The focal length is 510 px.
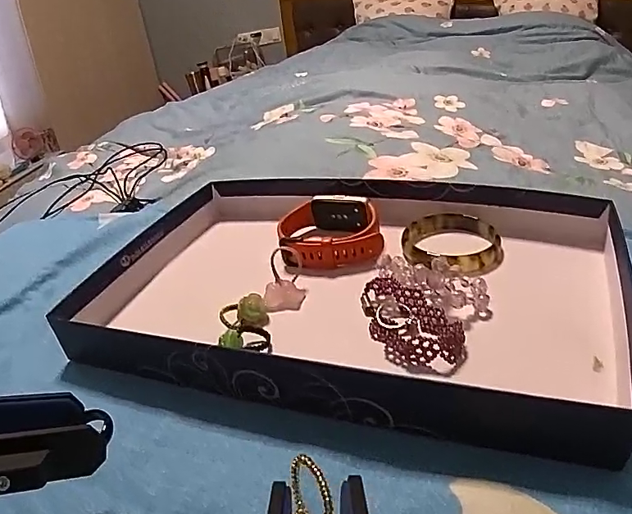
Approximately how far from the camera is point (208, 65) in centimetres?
249.4

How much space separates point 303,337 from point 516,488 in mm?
132

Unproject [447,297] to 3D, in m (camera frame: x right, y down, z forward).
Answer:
(0.065, 0.019, 0.245)

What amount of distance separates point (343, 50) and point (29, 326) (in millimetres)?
1648

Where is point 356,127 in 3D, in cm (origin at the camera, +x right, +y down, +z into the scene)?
(5.7, -18.7, 70.3)

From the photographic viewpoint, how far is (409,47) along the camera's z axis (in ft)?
5.71

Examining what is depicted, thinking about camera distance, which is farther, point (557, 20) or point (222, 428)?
point (557, 20)

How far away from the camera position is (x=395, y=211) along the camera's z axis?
34.4 centimetres

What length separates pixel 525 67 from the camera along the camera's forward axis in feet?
4.66

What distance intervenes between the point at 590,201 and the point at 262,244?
221 mm

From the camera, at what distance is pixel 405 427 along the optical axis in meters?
0.19

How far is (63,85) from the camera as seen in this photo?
232.6 cm

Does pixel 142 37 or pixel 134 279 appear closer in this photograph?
pixel 134 279

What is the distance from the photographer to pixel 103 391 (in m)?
0.24

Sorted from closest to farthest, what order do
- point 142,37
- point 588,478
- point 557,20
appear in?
1. point 588,478
2. point 557,20
3. point 142,37

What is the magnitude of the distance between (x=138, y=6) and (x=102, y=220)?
2.79 meters

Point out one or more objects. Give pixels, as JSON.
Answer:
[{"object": "green charm", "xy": [313, 510]}]

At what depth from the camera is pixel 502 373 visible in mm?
209
